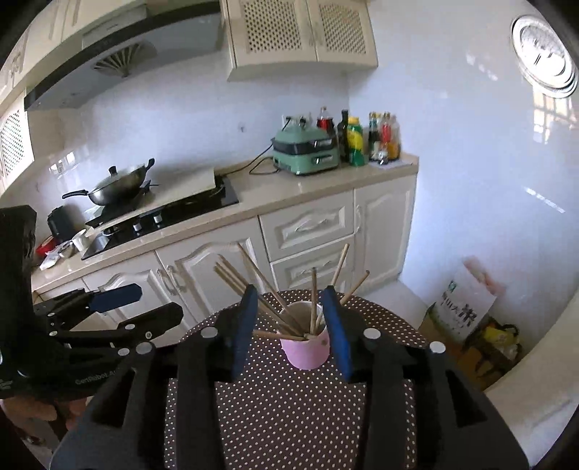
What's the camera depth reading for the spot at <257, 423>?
about 10.3 inches
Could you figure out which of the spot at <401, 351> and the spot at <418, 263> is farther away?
the spot at <418, 263>
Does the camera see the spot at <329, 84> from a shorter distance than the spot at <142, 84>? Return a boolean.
false
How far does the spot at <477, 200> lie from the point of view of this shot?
about 26.0 inches
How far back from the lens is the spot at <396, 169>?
about 35.6 inches
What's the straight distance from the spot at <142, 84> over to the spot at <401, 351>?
about 54.2 inches
